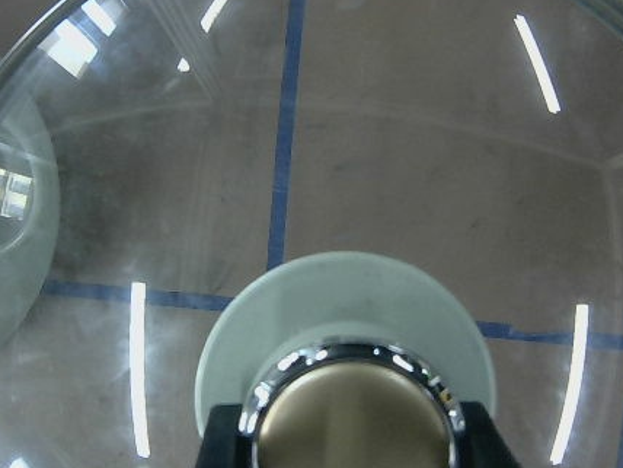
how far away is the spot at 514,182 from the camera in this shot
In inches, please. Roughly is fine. 14 inches
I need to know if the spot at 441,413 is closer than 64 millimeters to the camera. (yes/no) no
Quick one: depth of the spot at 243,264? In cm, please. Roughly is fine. 37 centimeters
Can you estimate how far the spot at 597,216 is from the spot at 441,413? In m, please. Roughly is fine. 0.29 meters
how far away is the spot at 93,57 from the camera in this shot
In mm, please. 192 millimeters
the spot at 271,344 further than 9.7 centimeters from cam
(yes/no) yes
